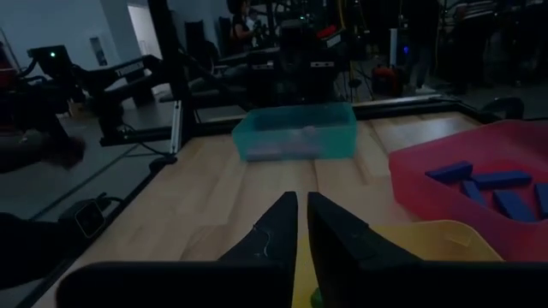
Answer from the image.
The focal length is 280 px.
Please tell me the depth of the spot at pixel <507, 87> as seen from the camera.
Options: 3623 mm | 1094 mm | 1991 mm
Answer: 3623 mm
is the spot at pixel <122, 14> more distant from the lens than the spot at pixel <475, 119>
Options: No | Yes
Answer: Yes
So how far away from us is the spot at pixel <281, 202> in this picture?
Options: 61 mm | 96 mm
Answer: 96 mm
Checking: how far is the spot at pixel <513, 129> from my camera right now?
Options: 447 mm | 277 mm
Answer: 447 mm
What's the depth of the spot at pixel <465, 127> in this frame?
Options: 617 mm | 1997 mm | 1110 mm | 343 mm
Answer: 617 mm
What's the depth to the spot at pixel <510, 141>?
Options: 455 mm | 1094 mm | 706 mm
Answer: 455 mm
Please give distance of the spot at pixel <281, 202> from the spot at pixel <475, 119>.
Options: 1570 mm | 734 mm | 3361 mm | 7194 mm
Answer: 734 mm
